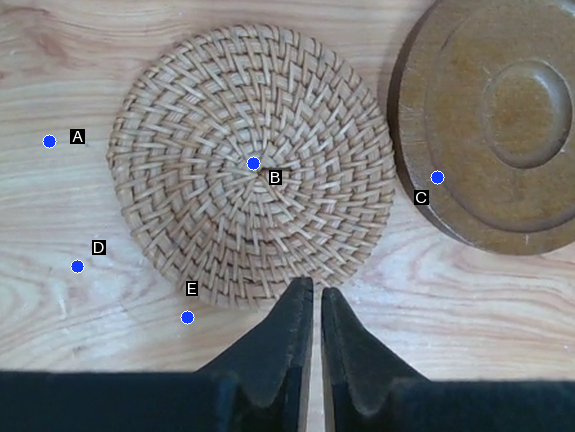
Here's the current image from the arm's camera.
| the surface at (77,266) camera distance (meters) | 0.175 |
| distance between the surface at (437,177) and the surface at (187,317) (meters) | 0.105 |
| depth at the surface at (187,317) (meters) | 0.183 |
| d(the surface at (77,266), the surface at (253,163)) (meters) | 0.069 |
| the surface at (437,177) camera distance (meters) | 0.184 |
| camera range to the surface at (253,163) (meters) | 0.175 |
